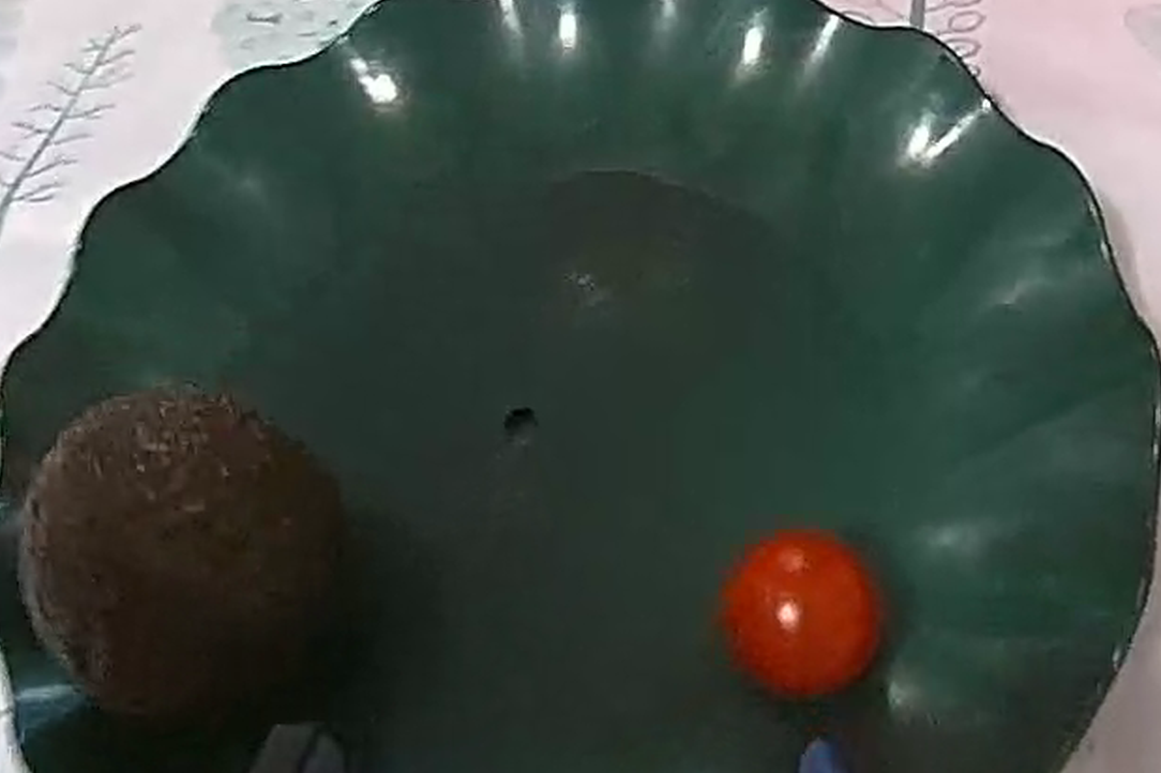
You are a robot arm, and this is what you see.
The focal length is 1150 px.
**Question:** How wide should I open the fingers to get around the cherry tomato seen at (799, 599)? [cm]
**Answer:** about 2.6cm

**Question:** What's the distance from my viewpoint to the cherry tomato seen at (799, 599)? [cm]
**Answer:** about 18.6cm

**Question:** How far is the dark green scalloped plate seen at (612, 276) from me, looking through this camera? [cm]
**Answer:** about 24.8cm

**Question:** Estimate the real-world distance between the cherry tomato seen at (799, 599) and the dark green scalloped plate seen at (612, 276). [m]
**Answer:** about 0.093m

